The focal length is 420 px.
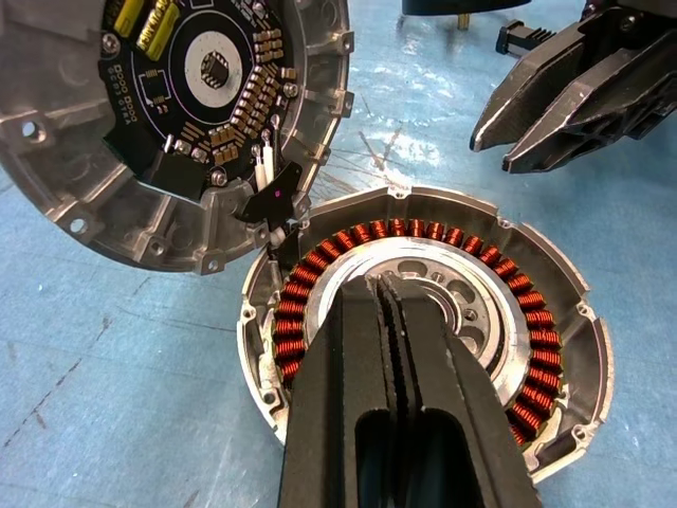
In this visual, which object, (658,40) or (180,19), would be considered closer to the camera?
(180,19)

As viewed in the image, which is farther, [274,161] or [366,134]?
[366,134]

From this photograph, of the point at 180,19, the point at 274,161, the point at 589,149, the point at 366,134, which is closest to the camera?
the point at 180,19

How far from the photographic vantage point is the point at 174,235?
96mm

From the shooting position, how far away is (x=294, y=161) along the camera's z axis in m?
0.12

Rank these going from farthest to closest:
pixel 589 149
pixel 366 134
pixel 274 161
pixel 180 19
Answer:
pixel 366 134 → pixel 589 149 → pixel 274 161 → pixel 180 19

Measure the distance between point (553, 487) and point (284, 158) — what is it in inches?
4.67

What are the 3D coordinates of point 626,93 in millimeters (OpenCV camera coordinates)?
(87, -50, 125)

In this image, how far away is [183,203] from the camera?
9.6 cm

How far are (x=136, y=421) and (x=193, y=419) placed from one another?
0.054 ft

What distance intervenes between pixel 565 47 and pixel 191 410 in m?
0.17

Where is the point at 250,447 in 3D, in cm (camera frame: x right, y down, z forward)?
(-2.5, 5.5, 11.8)

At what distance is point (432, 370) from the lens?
65mm

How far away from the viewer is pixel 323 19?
0.11 m

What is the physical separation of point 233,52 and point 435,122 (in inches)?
5.78

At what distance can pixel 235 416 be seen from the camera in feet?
0.41

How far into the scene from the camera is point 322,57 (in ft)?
0.38

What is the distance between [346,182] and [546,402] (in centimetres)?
12.1

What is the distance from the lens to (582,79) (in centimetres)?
12.4

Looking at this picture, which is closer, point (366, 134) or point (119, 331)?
point (119, 331)

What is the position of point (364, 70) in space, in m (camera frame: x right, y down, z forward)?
(0.015, -0.114, 0.252)

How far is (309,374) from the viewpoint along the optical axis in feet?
0.22
